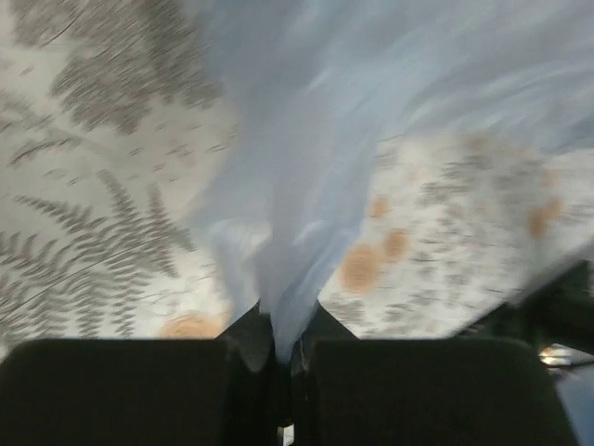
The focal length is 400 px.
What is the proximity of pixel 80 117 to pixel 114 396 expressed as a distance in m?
0.225

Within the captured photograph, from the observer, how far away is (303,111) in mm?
275

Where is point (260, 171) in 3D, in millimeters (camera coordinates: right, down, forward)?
(-25, -35, 273)

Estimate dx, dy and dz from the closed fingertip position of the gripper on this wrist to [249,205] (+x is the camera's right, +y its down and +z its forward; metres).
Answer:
(-0.030, -0.032, 0.123)

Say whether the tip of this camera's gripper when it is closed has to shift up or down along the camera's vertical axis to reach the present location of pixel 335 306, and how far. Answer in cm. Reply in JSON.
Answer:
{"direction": "down", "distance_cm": 4.6}

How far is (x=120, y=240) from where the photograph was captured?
0.765 feet

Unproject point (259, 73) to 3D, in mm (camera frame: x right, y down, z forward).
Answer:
(-25, -100, 268)

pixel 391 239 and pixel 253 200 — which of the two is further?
pixel 391 239

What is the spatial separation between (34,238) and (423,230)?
29.5 cm

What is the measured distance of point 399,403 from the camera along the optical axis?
3.1cm

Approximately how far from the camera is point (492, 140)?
1.309ft

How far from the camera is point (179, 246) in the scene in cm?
25.1

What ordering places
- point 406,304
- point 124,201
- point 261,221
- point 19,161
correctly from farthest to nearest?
point 406,304 > point 261,221 > point 124,201 > point 19,161

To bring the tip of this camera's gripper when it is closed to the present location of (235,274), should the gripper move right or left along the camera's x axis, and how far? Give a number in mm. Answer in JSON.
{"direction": "left", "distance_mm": 40}

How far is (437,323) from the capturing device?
38.1 centimetres

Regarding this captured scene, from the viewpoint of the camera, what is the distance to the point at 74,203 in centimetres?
22.0

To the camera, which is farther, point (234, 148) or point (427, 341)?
point (234, 148)

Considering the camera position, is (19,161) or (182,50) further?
(182,50)

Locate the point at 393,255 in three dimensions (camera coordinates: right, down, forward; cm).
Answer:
(8.4, 2.8, 34.4)

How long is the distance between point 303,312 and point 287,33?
228 millimetres

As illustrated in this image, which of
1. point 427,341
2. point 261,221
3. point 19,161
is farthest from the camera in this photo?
point 261,221

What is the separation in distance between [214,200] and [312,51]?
12.1 centimetres

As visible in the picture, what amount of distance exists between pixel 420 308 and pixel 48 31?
0.342 m

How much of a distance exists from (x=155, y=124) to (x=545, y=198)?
0.433 m

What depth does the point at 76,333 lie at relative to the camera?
0.739 feet

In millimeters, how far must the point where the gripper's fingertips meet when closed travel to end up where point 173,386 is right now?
118

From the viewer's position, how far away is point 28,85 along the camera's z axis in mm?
205
